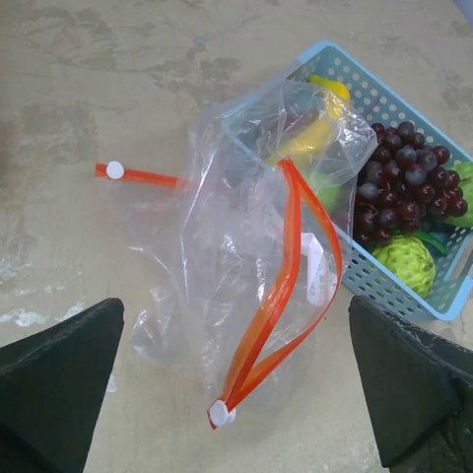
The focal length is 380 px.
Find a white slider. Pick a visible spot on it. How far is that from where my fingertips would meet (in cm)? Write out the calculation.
Where the fingertips would meet: at (235, 304), depth ≈ 14.8 cm
White slider: at (221, 414), depth ≈ 23.8 cm
Forward = object depth − fingertip depth = 23.8 − 14.8 = 9.0 cm
Right of the fingertips ≈ -1.4 cm
Down from the fingertips ≈ 8.4 cm
Total distance = √(forward² + right² + down²) = √(9.0² + (-1.4)² + 8.4²) = 12.4 cm
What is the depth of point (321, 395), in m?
0.383
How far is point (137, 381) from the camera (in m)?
0.342
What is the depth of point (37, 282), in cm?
35.0
